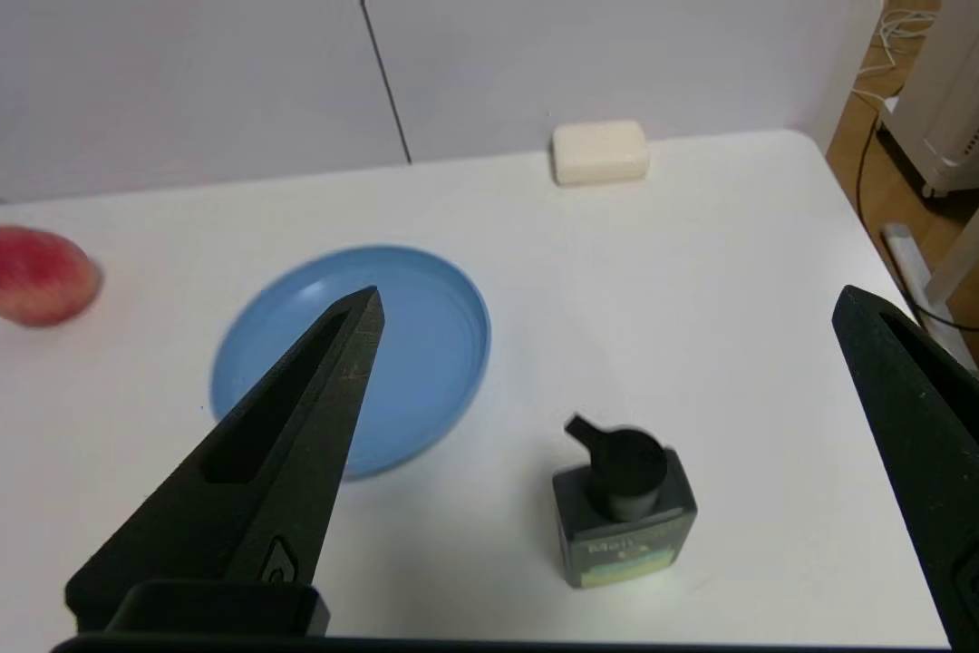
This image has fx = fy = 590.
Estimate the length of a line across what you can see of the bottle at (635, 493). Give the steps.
True span ≈ 6.2 cm
Endpoints: (557, 504), (689, 486)
Span in the image = √((689 - 557)² + (504 - 486)²) = 133 px
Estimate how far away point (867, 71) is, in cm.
197.5
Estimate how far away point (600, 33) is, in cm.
49.5
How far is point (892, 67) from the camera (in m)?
1.976
